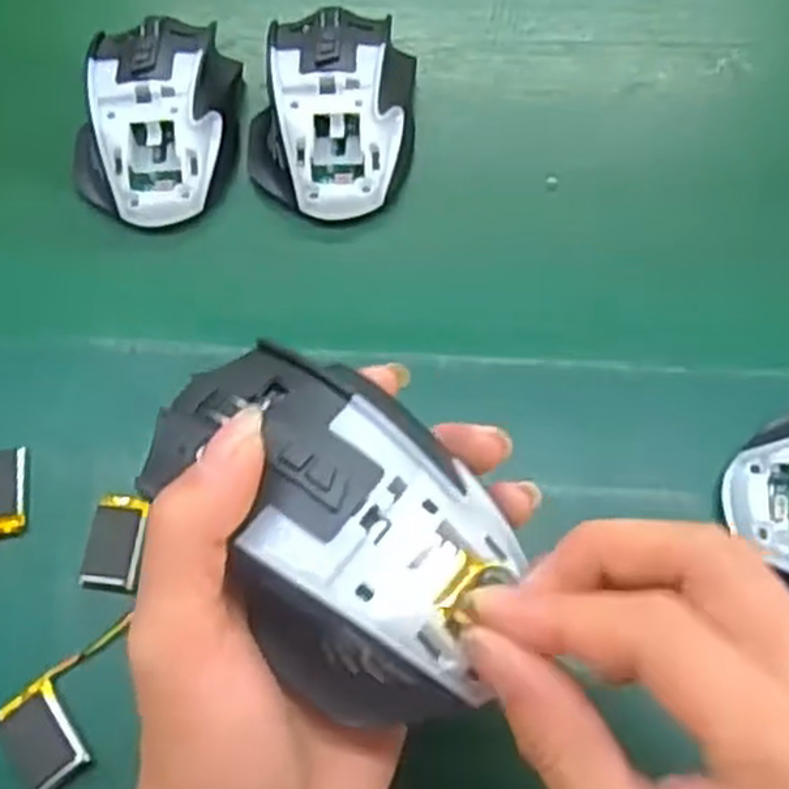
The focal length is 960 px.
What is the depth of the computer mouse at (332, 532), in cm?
25.8
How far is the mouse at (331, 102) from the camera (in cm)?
44.0
